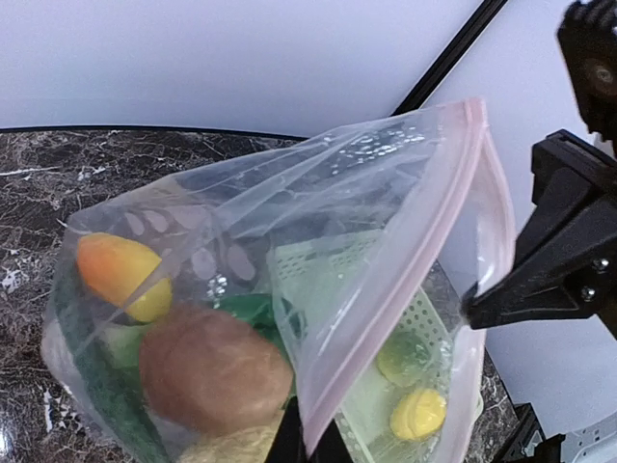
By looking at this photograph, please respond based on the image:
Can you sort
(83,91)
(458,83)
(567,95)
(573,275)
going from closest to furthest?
1. (573,275)
2. (83,91)
3. (567,95)
4. (458,83)

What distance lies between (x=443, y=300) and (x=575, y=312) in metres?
0.50

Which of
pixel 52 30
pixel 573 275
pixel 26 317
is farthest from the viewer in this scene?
pixel 52 30

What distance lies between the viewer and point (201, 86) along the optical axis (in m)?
0.49

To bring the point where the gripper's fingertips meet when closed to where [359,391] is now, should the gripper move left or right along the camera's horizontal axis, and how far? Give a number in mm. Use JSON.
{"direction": "right", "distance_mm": 72}

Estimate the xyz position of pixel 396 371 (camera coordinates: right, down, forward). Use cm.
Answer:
(13.0, 18.8, 40.8)

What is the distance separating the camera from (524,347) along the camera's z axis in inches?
21.84

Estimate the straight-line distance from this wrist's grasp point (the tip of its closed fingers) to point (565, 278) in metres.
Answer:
0.13

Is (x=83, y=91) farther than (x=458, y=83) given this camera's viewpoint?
No

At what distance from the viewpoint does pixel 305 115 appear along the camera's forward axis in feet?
2.12

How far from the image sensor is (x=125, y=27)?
1.134ft

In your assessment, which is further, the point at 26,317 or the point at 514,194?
the point at 514,194

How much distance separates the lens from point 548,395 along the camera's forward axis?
0.50 metres

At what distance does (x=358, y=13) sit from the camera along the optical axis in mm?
478

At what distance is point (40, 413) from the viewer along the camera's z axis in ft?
0.68

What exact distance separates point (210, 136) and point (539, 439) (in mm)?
894

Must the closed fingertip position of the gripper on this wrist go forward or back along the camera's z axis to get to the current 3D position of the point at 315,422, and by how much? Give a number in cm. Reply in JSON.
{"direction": "back", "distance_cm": 1.8}

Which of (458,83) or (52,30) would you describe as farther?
(458,83)

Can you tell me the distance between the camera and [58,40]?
0.30 m

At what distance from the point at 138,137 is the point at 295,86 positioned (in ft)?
0.97

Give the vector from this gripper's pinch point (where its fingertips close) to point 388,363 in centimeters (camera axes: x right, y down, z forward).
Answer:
(11.6, 12.2, 32.2)

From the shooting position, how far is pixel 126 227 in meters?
0.36

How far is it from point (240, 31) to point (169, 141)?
0.20 meters

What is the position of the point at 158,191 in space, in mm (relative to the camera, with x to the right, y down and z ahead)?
(-191, -56, 417)

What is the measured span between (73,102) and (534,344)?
942 mm

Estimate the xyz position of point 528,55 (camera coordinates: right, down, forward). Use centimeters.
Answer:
(46.7, -36.2, 49.6)

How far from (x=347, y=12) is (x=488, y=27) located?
0.36 meters
